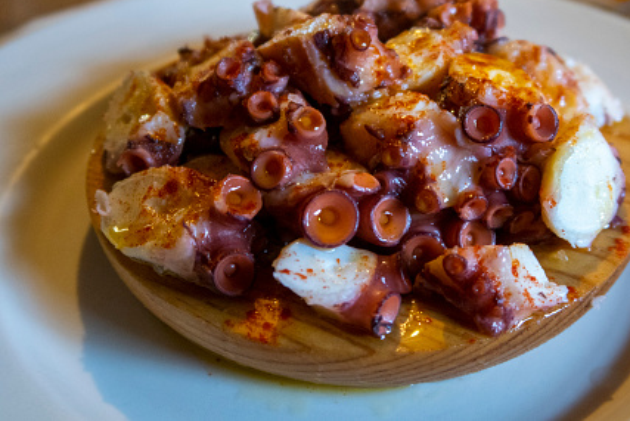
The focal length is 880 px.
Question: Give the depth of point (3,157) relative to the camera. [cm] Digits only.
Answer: 33.9

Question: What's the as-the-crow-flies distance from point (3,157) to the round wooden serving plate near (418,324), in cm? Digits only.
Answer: 18.8

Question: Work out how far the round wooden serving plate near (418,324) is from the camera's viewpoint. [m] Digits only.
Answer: 0.245

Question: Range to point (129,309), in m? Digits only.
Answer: 0.292

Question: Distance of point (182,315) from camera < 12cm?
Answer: No

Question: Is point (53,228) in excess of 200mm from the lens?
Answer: Yes

